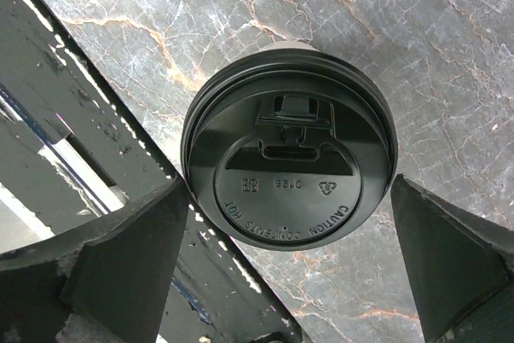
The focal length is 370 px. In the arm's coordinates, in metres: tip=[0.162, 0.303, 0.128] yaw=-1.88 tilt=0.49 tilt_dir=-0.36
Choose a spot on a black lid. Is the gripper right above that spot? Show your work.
Black lid: pixel (291, 142)
Spot straight below the gripper: (289, 185)
Offset right in the image ~ 0.001 m
Offset up in the image ~ 0.020 m
Image right, in the arm's axes = (cos(yaw), sin(yaw)) = (cos(-1.88), sin(-1.88)) = (-0.304, -0.953)
Image up, in the arm's axes = (-sin(yaw), cos(yaw)) = (0.953, -0.304)
Move = offset right * image right + offset up * image up = 0.001 * (-0.304, -0.953) + 0.020 * (0.953, -0.304) = (0.019, -0.007) m
Target = tip + move = (0.162, 0.303) + (0.019, -0.007) = (0.181, 0.296) m
Distance to move = sqrt(0.019**2 + (-0.007)**2) = 0.02025 m
Lined up (within 0.02 m)? 0.02025 >= 0.02, so no
